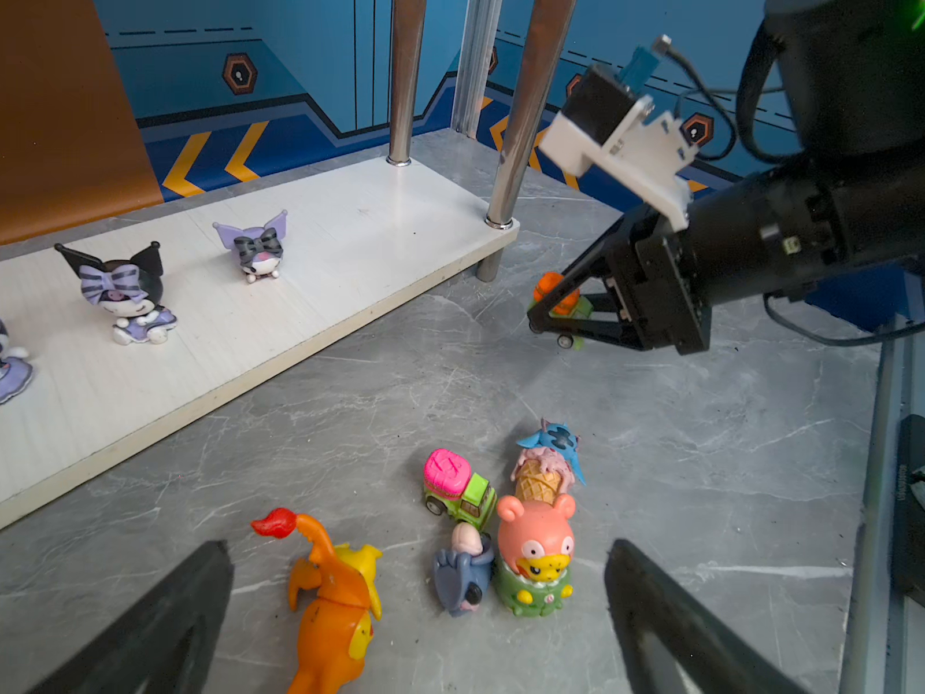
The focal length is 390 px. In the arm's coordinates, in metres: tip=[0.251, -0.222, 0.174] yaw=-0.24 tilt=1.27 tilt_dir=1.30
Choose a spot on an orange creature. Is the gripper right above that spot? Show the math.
Orange creature: pixel (337, 630)
Spot straight below the gripper: (380, 679)
Offset right in the picture ≈ -0.023 m
Offset up in the picture ≈ 0.013 m
Picture right, in the arm's axes = (cos(yaw), sin(yaw)) = (cos(-0.24), sin(-0.24)) = (0.971, -0.238)
Picture up, in the arm's axes = (-sin(yaw), cos(yaw)) = (0.238, 0.971)
Move = offset right × picture right + offset up × picture up = -0.023 × (0.971, -0.238) + 0.013 × (0.238, 0.971) = (-0.019, 0.018) m
Target = tip + move = (0.251, -0.222) + (-0.019, 0.018) = (0.232, -0.204) m
Length of the move = √((-0.019)² + 0.018²) = 0.026 m
Lined up (within 0.02 m)? 0.026 ≥ 0.02, so no
